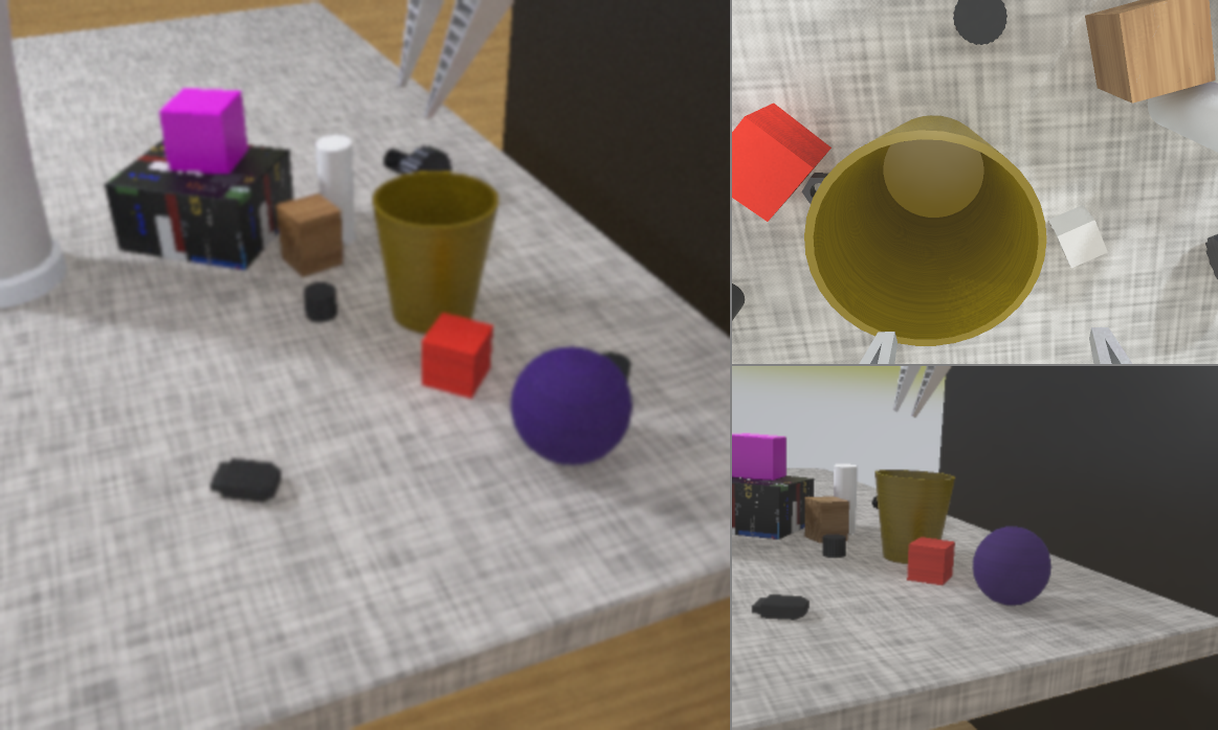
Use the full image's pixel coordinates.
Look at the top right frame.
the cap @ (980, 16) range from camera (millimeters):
201
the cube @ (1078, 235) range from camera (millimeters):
239
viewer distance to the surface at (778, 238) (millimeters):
252
